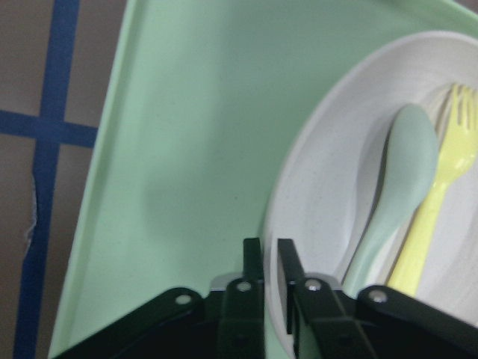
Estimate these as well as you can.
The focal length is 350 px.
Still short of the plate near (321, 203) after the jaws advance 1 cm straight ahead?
yep
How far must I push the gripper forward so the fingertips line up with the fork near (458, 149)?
5.0 cm forward.
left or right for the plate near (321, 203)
Right for the plate near (321, 203).
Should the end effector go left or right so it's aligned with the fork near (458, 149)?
Confirmed: right.
